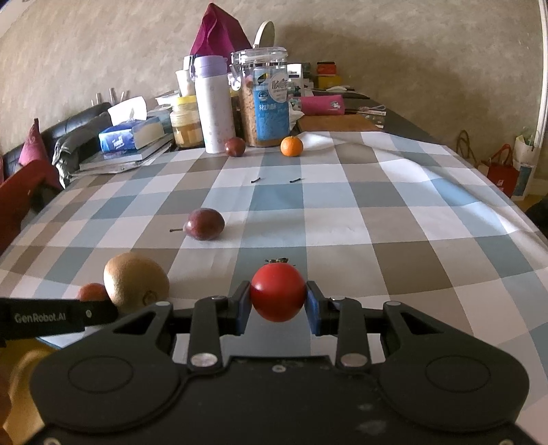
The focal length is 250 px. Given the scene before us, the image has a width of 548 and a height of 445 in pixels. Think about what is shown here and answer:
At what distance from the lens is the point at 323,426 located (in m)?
0.037

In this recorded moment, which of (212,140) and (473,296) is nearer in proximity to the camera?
(473,296)

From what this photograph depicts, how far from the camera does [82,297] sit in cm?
15.4

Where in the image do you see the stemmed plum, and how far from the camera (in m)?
[204,224], 0.243 m

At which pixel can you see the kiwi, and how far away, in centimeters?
[135,278], 16.5 centimeters

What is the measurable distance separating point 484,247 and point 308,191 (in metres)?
0.232

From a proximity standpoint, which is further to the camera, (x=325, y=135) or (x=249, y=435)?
(x=325, y=135)

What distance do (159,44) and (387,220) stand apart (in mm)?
1782

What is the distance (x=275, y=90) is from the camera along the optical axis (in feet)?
1.369

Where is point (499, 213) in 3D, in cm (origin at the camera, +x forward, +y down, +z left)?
(25.6, -1.5, -30.1)

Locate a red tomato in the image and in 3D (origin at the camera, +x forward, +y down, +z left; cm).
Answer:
(278,291), at (12.4, 3.3, 0.1)

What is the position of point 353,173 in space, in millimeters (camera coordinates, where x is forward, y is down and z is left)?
(368, -77, -109)

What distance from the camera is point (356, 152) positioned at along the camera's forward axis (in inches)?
16.58

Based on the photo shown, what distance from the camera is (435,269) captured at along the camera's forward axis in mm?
203

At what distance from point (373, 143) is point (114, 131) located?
0.598 m

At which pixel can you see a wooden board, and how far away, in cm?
(337, 122), 54.6 cm

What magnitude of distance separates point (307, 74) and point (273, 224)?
1.367m

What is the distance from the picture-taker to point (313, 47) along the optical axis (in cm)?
125.7

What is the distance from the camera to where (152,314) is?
0.253 feet

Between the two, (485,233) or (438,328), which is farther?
(485,233)

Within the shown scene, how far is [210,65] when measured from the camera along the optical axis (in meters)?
0.383
